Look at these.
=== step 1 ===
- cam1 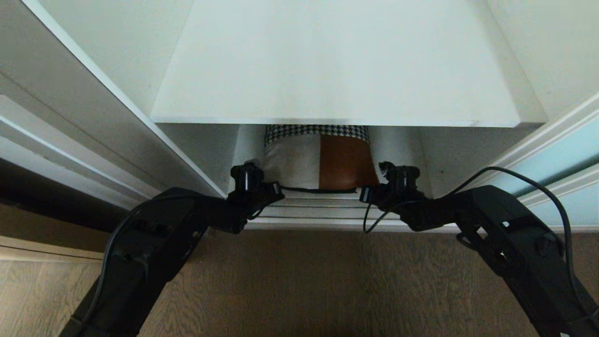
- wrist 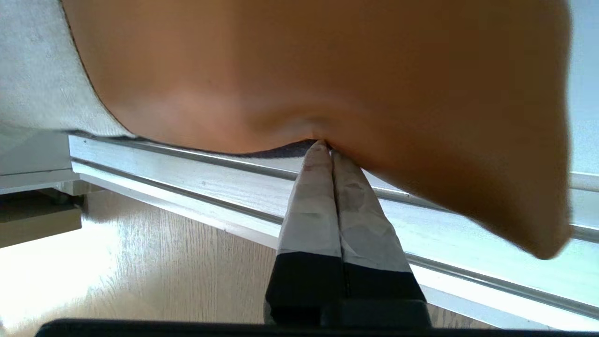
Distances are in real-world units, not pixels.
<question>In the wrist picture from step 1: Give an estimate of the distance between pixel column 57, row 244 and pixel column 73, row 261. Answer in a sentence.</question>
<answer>A string stretched from pixel column 57, row 244 to pixel column 73, row 261 would measure 0.081 m.</answer>
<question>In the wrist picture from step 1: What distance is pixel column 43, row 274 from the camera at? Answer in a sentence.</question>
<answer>The camera sees pixel column 43, row 274 at a depth of 0.805 m.</answer>
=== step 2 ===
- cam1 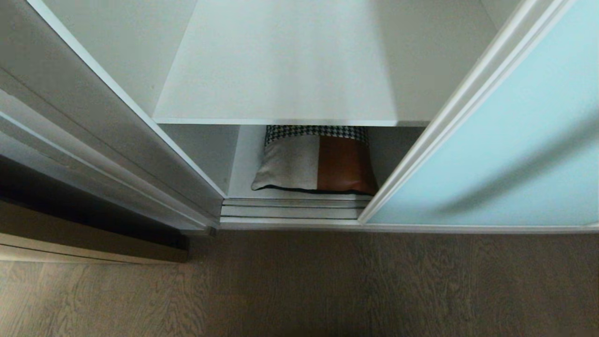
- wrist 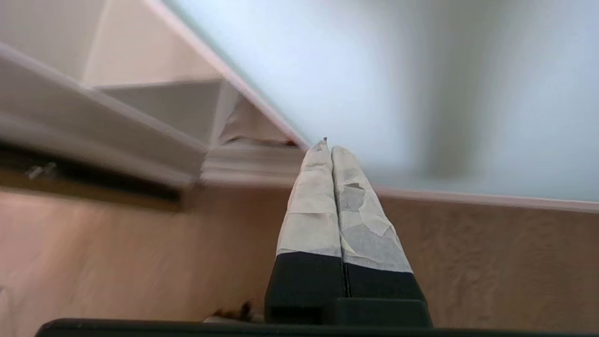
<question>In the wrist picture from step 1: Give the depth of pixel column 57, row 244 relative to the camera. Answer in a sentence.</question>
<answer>The scene depth at pixel column 57, row 244 is 0.733 m.</answer>
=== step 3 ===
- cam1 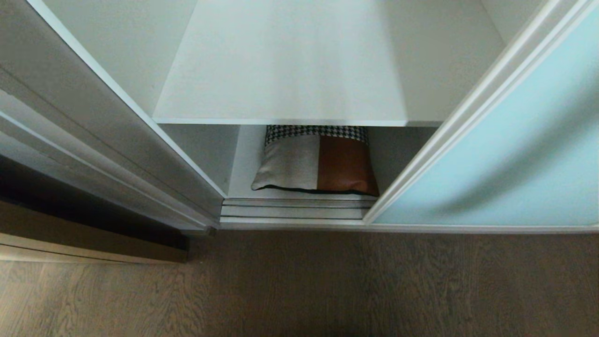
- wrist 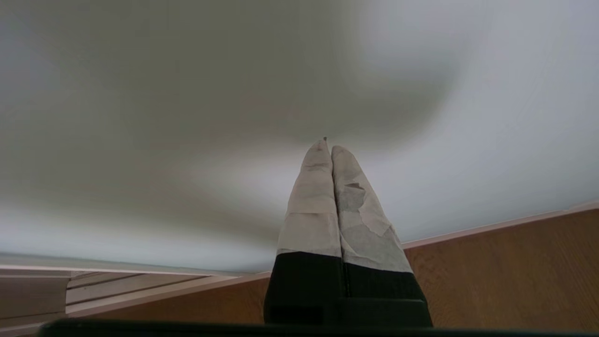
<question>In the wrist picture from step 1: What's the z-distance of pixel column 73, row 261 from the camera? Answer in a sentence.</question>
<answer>The camera sees pixel column 73, row 261 at a depth of 0.701 m.</answer>
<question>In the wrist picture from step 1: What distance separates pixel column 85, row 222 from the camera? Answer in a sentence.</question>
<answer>Measured from the camera, pixel column 85, row 222 is 0.636 m away.</answer>
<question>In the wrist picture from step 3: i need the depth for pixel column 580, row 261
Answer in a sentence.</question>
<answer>Measured from the camera, pixel column 580, row 261 is 0.832 m away.</answer>
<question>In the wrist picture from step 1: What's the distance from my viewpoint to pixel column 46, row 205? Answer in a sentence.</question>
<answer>The camera is separated from pixel column 46, row 205 by 0.564 m.</answer>
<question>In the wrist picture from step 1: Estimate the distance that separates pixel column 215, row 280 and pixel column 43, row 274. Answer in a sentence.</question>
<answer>The direct distance between pixel column 215, row 280 and pixel column 43, row 274 works out to 0.678 m.</answer>
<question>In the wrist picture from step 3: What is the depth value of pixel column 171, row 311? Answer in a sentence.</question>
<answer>The camera sees pixel column 171, row 311 at a depth of 0.863 m.</answer>
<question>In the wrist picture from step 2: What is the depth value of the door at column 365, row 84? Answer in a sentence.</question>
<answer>Relative to the camera, the door at column 365, row 84 sits at a depth of 0.353 m.</answer>
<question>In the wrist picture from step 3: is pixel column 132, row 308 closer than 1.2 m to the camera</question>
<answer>yep</answer>
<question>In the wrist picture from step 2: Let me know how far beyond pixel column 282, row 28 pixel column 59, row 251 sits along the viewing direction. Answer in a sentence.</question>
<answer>Pixel column 59, row 251 sits deeper in the scene than pixel column 282, row 28, by 0.991 m.</answer>
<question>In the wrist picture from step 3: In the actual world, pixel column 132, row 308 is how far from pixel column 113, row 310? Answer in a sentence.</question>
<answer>The distance separating pixel column 132, row 308 and pixel column 113, row 310 is roughly 0.058 m.</answer>
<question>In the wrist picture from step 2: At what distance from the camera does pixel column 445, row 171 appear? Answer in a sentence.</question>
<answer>The estimated depth of pixel column 445, row 171 from the camera is 0.625 m.</answer>
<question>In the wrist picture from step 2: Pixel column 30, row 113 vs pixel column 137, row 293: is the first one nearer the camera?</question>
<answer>yep</answer>
